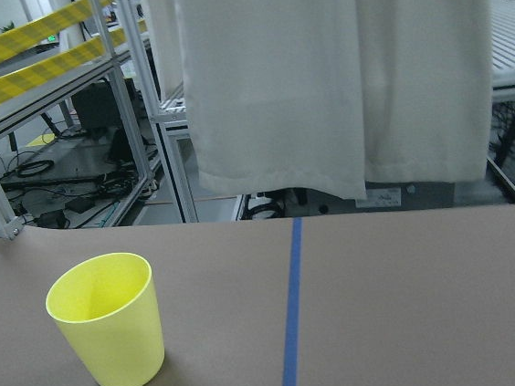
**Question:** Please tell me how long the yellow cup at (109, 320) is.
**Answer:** The actual length of the yellow cup at (109, 320) is close to 10.8 centimetres.

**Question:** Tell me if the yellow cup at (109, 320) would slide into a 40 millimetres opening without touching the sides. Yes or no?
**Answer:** no

